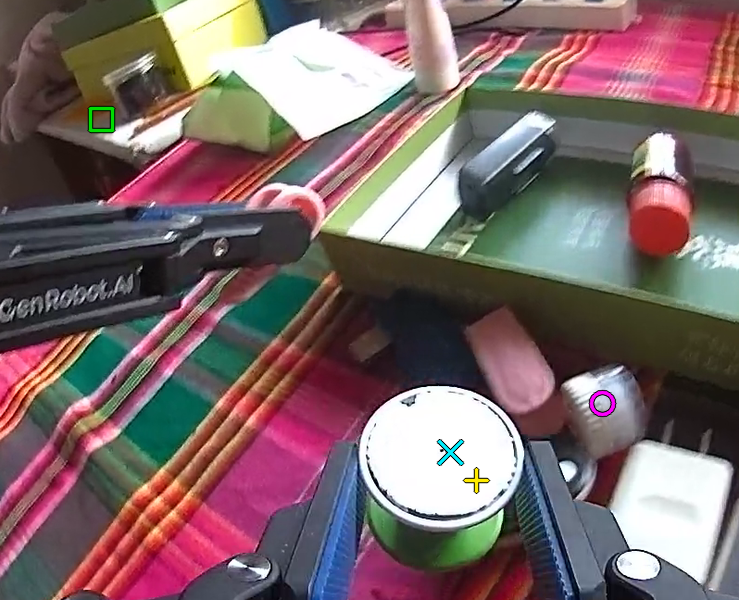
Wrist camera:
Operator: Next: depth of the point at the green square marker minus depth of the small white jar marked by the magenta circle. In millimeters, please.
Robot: 491 mm
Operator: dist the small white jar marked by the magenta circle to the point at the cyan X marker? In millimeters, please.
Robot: 73 mm
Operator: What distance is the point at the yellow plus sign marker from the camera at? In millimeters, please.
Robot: 102 mm
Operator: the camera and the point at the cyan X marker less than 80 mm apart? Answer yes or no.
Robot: no
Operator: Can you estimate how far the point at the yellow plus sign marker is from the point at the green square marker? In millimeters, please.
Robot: 708 mm
